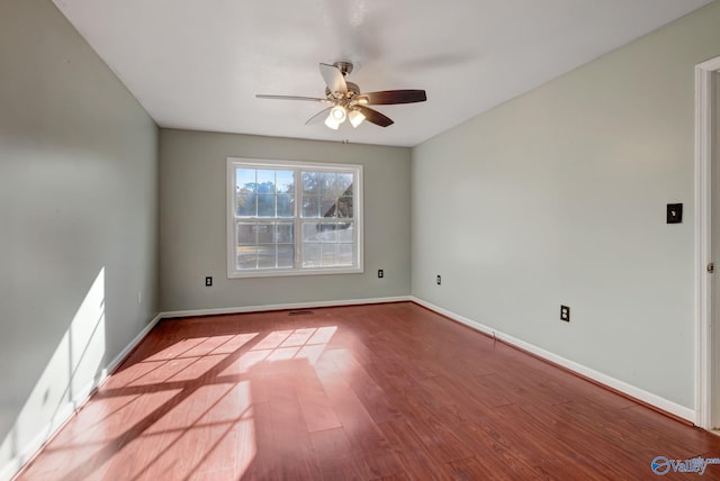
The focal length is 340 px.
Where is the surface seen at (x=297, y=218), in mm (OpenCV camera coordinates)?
(-872, -306, 4777)

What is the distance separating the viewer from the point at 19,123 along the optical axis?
5.18ft

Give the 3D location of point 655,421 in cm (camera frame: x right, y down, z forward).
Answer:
(173, 106, 200)

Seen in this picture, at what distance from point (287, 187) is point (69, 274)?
2.97 metres

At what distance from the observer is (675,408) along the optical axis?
6.75 feet

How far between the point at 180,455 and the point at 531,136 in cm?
346

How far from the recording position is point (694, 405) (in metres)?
1.96

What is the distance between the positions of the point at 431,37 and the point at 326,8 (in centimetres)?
73

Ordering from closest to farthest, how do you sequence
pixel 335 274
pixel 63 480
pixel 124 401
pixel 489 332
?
1. pixel 63 480
2. pixel 124 401
3. pixel 489 332
4. pixel 335 274

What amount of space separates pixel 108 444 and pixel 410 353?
221cm

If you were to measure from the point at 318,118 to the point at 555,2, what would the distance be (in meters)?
1.79

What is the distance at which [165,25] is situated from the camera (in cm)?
211

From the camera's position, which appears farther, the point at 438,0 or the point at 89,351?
the point at 89,351

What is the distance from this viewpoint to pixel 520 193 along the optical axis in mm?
3217

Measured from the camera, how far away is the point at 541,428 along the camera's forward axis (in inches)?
76.1

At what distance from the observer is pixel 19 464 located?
1.58m

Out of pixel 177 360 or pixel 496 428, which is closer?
pixel 496 428

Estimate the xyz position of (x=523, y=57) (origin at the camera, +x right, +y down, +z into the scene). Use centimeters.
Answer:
(120, -134, 251)

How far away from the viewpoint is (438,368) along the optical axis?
2.79 meters

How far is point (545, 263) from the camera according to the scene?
9.71 feet

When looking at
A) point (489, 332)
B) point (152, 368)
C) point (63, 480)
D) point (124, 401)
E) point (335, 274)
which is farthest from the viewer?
point (335, 274)

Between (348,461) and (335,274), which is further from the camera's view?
(335,274)

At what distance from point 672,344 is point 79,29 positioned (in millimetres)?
4140
